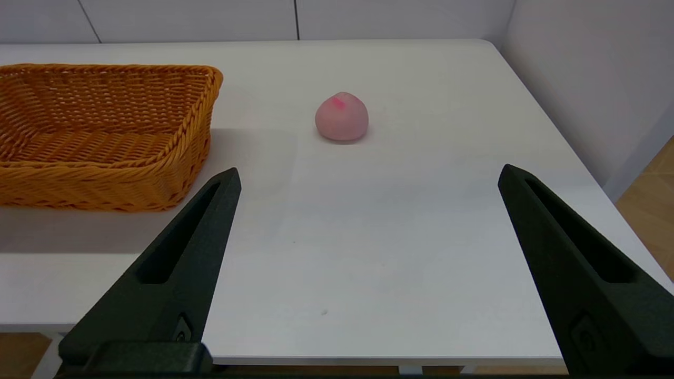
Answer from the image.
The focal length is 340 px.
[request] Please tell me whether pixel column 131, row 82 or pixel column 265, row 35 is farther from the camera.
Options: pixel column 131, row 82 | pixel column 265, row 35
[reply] pixel column 265, row 35
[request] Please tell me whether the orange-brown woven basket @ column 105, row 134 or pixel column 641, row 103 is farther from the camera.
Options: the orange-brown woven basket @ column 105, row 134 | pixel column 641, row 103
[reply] the orange-brown woven basket @ column 105, row 134
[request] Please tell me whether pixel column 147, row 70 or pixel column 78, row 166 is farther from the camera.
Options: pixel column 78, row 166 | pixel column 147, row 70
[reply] pixel column 147, row 70
